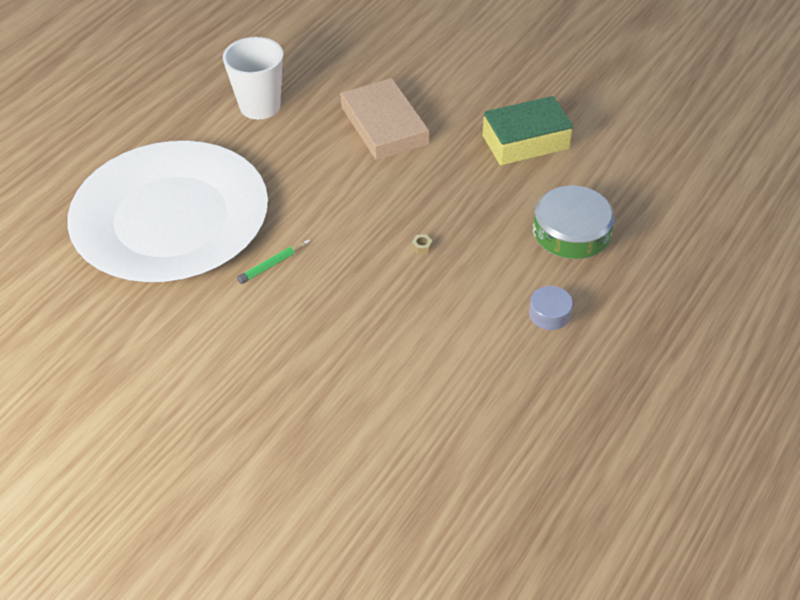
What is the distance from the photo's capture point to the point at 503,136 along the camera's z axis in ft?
3.94

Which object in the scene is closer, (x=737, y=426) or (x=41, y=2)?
(x=737, y=426)

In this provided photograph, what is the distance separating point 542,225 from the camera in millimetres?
1118

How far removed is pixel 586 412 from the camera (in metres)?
1.00

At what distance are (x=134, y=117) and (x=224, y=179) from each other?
17.3 cm

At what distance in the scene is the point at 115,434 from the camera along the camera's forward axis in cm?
99.3

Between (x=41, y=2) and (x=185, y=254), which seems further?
(x=41, y=2)

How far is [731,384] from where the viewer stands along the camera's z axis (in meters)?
1.02

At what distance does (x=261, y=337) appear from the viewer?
106.6cm

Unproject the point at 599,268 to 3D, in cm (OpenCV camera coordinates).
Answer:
(21.2, -3.4, 112.1)

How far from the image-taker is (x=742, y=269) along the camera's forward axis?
44.02 inches

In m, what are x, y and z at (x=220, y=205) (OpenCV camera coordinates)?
(-0.201, -0.106, 1.182)

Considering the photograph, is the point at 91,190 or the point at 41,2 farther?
the point at 41,2

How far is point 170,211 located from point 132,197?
0.05 meters

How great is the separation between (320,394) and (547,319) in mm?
239

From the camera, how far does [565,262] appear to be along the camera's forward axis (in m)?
1.13

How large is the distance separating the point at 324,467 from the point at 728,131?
2.139ft
